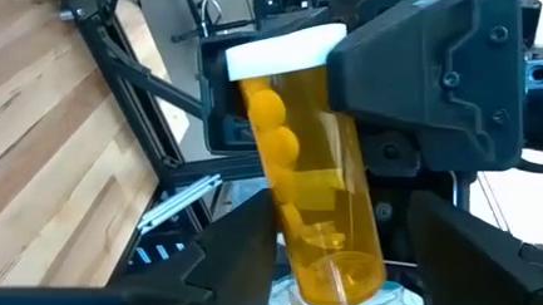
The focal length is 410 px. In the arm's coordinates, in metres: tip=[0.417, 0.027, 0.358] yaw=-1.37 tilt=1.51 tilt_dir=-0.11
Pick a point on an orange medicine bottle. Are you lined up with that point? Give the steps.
Orange medicine bottle: pixel (307, 143)
Spot straight below the gripper: (347, 210)
Gap right in the picture ~ -0.019 m
Gap up in the picture ~ 0.008 m
Picture right, in the arm's axes = (cos(yaw), sin(yaw)) = (cos(-1.37), sin(-1.37)) = (0.199, -0.980)
Picture up, in the arm's axes = (-sin(yaw), cos(yaw)) = (0.980, 0.199)
Move = gap right * picture right + gap up * picture up = -0.019 * (0.199, -0.980) + 0.008 * (0.980, 0.199) = (0.004, 0.020) m
New position = tip + move = (0.417, 0.027) + (0.004, 0.020) = (0.421, 0.047) m
Length of the move = sqrt(0.004**2 + 0.020**2) = 0.02040 m
Lined up (within 0.02 m)? 0.02040 >= 0.02, so no
